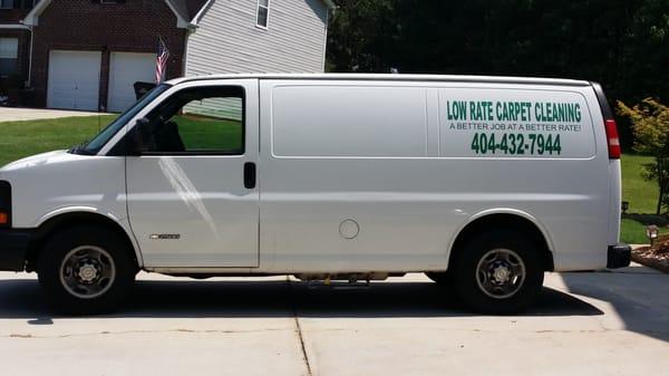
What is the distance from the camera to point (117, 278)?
6.70 metres

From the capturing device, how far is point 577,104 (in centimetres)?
705

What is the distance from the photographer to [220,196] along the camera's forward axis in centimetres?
669

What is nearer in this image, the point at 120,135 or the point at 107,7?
the point at 120,135

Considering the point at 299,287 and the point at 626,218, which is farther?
the point at 626,218

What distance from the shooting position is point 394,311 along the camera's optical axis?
7.30 m

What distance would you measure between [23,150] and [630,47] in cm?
2351

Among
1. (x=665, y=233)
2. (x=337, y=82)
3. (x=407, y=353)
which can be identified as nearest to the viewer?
(x=407, y=353)

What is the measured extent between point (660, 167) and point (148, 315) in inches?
407

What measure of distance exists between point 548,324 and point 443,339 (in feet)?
3.83

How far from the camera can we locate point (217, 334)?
20.8 ft

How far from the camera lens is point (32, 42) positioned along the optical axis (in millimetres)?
30344

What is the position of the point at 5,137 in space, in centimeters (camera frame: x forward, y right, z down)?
(1948, -811, -123)

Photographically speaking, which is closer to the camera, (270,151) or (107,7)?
(270,151)

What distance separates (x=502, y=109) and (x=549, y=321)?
190 cm

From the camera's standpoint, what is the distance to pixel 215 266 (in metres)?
6.75

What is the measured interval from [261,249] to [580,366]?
8.95 ft

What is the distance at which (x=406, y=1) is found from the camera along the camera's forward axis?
41500 mm

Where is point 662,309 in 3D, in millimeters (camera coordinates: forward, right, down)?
(7590, 3148, 1165)

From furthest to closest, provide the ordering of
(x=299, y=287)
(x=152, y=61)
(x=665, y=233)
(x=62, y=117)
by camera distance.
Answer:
1. (x=152, y=61)
2. (x=62, y=117)
3. (x=665, y=233)
4. (x=299, y=287)

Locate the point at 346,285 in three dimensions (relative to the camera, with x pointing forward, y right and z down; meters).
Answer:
(7.20, 0.11, 0.88)

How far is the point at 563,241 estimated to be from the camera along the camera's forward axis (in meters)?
7.01

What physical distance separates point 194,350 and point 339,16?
43.3 metres
